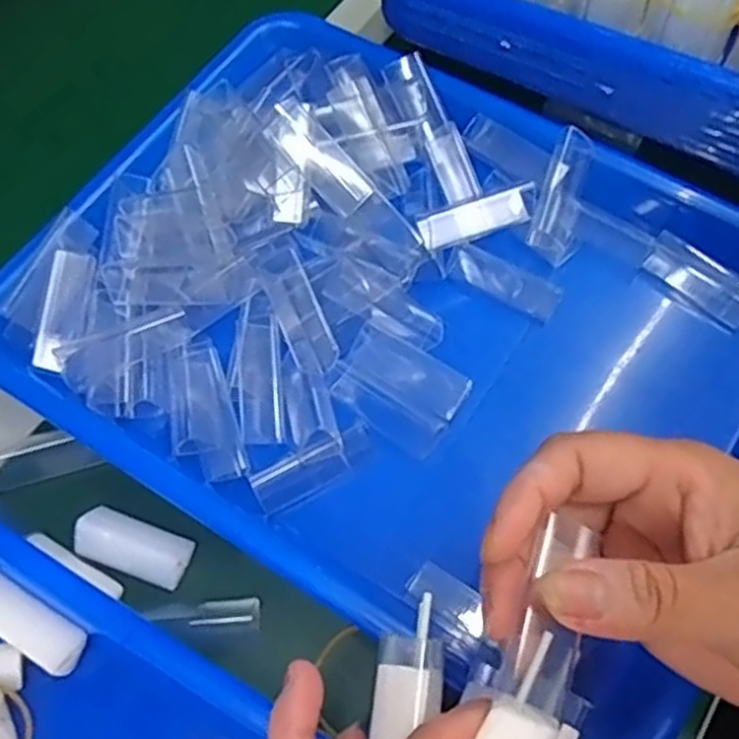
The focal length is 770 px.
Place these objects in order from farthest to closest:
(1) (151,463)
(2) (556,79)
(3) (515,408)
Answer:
(2) (556,79) > (3) (515,408) > (1) (151,463)

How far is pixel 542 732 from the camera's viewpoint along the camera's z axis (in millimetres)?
192

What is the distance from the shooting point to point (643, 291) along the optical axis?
14.37 inches

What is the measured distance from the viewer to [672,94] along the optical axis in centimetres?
35.6

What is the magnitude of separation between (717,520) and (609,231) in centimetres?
19.4

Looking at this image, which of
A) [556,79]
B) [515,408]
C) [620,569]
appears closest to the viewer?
[620,569]

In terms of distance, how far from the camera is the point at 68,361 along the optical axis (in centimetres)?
33.2

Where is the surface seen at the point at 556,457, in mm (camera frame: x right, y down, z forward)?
(53, 25, 215)

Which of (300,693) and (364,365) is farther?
(364,365)

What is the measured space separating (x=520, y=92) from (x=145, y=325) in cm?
22.6

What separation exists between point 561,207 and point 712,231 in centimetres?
7.0

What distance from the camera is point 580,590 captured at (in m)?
0.196

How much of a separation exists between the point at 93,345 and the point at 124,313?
0.063ft

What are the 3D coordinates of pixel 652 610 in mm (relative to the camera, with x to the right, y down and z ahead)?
(72, 61, 192)

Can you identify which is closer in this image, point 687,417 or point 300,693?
point 300,693

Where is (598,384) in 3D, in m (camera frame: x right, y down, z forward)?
(0.105, 0.007, 0.348)

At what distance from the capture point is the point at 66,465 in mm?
340

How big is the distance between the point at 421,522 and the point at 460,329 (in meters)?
0.093

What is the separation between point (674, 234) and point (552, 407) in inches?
4.07

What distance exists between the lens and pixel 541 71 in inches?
15.07

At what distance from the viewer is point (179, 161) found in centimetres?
36.5

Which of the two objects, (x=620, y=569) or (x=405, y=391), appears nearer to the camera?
(x=620, y=569)

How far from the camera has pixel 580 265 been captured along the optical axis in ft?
1.200
